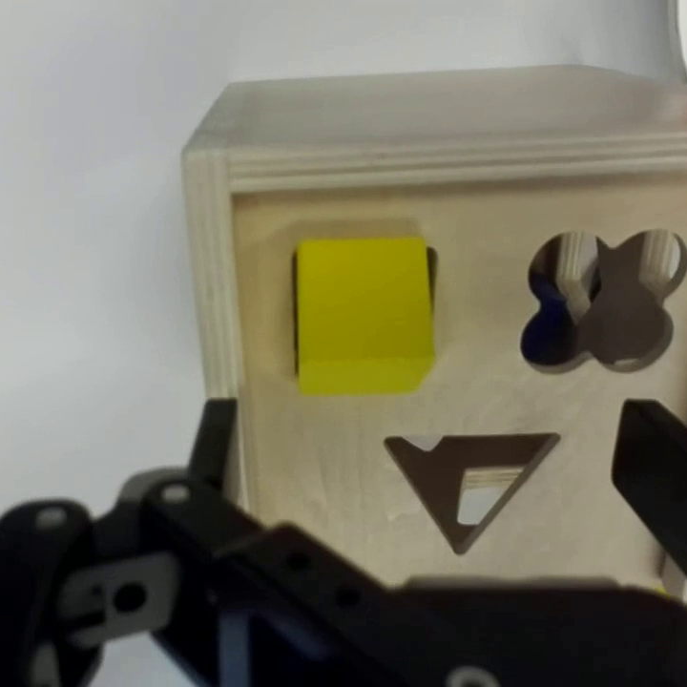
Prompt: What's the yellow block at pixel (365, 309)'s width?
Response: 31 millimeters

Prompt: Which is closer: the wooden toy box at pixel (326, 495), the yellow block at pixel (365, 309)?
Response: the yellow block

